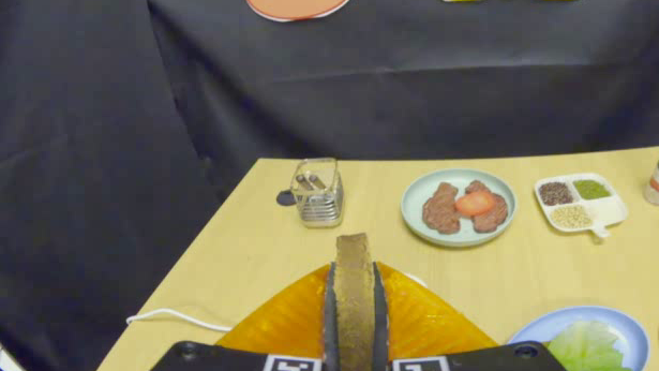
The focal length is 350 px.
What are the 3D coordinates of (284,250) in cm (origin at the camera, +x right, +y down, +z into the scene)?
(-7.8, 12.9, 58.1)

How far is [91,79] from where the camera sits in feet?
1.99

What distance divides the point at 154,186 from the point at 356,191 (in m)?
0.54

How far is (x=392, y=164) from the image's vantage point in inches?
29.92

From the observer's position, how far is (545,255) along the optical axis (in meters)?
0.46

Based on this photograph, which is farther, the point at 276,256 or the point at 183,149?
the point at 183,149

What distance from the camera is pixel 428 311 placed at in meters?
0.10

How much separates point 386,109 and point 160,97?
58.2 centimetres

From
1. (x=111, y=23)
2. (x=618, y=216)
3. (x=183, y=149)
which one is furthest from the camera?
(x=183, y=149)

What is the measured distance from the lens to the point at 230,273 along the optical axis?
1.762ft

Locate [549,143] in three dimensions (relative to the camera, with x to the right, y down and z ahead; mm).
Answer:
(559, -99, 751)

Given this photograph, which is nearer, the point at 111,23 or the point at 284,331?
the point at 284,331

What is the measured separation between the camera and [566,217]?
48.8 centimetres

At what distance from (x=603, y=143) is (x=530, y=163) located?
31.4cm

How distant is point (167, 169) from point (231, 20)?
475 mm

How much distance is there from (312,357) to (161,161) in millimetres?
889

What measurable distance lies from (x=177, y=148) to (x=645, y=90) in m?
1.29

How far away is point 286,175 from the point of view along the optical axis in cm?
80.8

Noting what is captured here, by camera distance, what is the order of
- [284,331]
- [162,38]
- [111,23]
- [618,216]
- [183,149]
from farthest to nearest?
[183,149]
[162,38]
[111,23]
[618,216]
[284,331]

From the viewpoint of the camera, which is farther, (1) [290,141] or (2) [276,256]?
(1) [290,141]

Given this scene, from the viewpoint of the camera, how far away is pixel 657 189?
0.42 m

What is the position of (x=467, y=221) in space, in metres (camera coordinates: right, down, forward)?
(0.232, 0.079, 0.558)

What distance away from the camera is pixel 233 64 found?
0.77 meters
